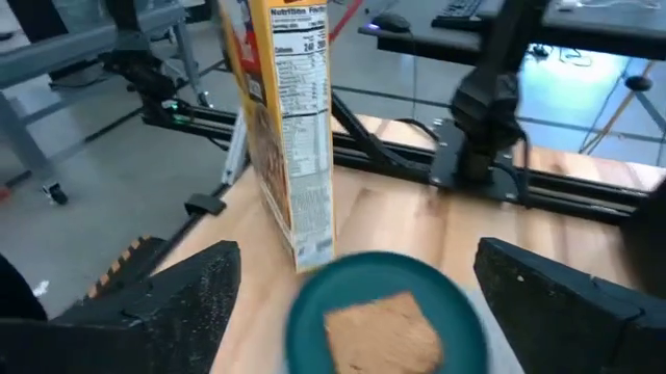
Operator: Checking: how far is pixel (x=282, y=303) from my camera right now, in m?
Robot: Roughly 0.385 meters from the viewpoint.
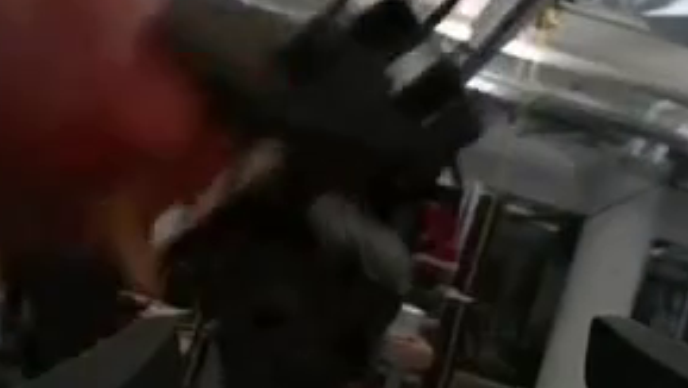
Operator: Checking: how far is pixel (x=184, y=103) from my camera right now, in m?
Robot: Roughly 0.193 meters from the viewpoint.
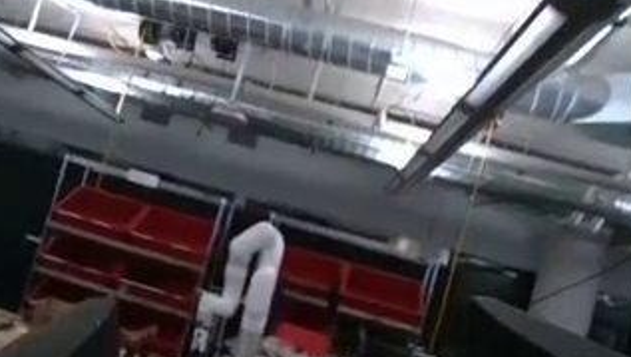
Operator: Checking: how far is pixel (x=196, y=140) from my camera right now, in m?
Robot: Roughly 5.272 meters from the viewpoint.
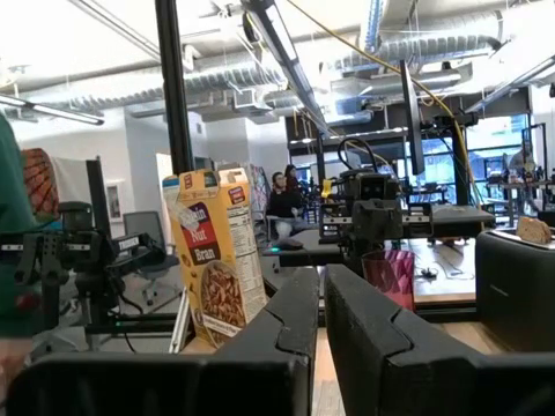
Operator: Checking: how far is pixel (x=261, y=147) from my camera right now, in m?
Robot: Roughly 5.930 meters from the viewpoint.
